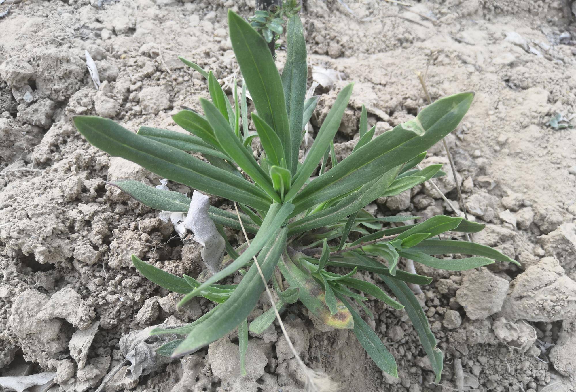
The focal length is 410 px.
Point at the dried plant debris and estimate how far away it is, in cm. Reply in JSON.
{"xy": [198, 227], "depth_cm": 19.7}
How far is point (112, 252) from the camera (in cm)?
22.5
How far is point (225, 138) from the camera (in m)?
0.16
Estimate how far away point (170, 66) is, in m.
0.29
